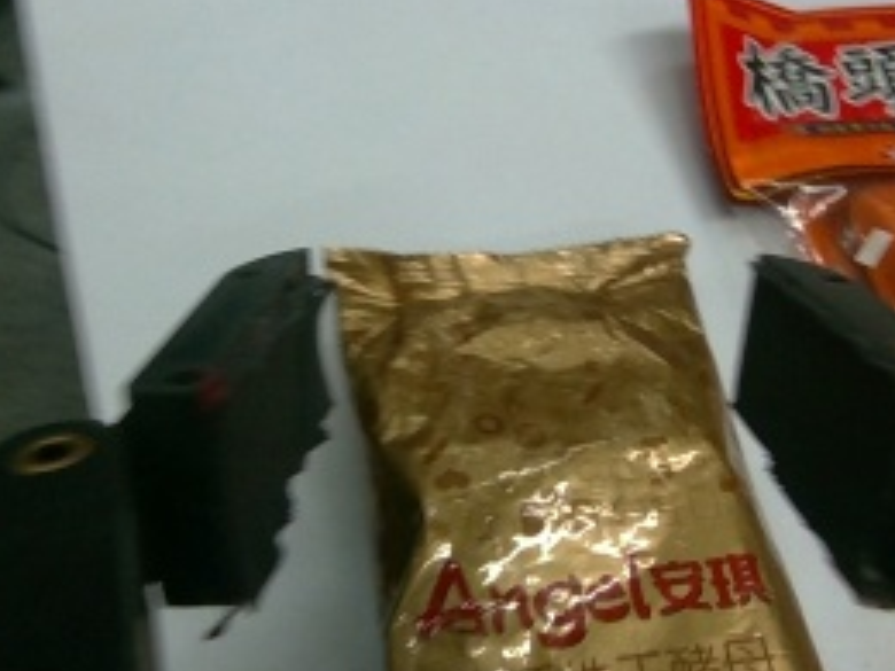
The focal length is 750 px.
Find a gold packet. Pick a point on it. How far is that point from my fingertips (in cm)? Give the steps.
Where the fingertips would meet: at (525, 332), depth: about 11.4 cm
Gold packet: at (586, 576), depth: about 13.8 cm
Ahead = object depth - fingertip depth = 13.8 - 11.4 = 2.4 cm
Right of the fingertips: about 1.4 cm
Down from the fingertips: about 4.7 cm
Straight-line distance = sqrt(ahead^2 + right^2 + down^2) = sqrt(2.4^2 + 1.4^2 + 4.7^2) = 5.5 cm
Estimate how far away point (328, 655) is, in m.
0.152
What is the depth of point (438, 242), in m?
0.214
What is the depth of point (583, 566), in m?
0.139
